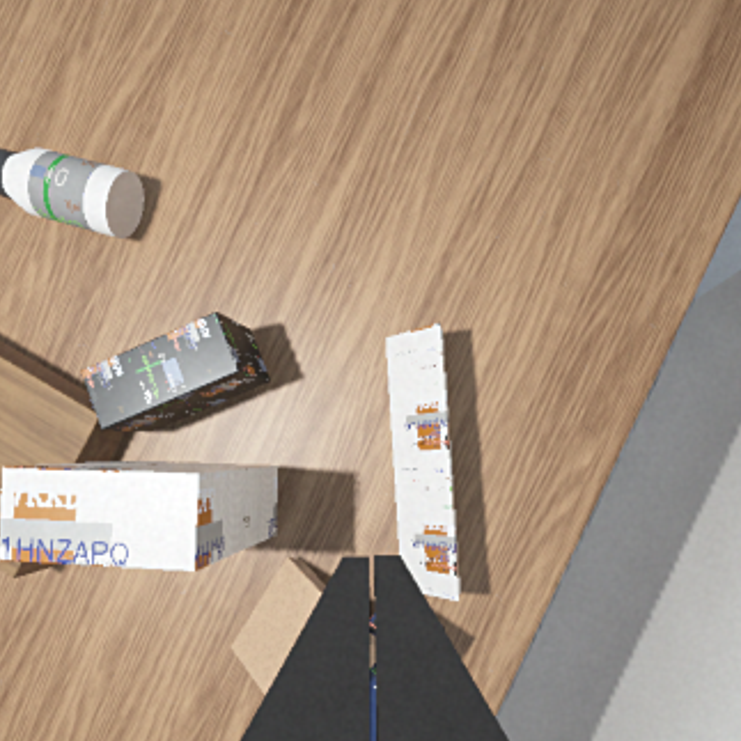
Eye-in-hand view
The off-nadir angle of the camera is 11 degrees.
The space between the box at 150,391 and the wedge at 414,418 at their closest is 8 cm.
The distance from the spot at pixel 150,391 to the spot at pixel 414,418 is 15 cm.
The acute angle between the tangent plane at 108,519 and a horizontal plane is 0 degrees.
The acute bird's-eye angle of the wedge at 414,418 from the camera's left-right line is 86 degrees.
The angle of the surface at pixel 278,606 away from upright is 55 degrees.
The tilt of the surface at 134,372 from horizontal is 0 degrees.
